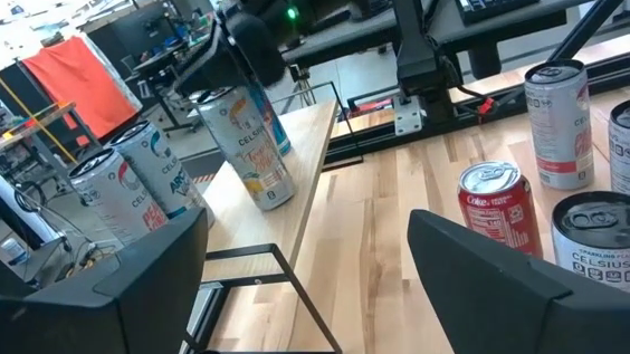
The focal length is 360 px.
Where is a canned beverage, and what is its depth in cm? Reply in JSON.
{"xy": [556, 79], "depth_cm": 39.4}
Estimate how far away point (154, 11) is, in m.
4.046
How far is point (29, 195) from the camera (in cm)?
330.3
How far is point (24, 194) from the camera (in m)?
3.068
